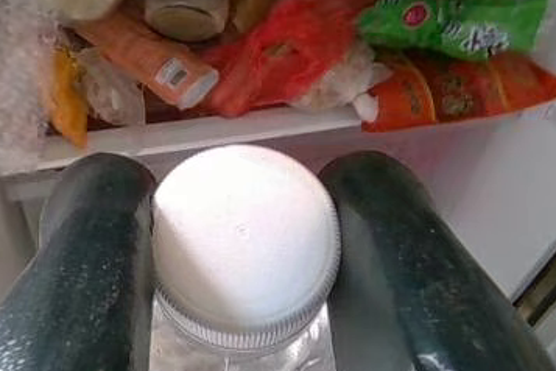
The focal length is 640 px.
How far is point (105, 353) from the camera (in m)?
0.060
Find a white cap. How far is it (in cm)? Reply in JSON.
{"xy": [246, 226], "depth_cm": 8.6}
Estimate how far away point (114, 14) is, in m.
0.557
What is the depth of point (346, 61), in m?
0.540
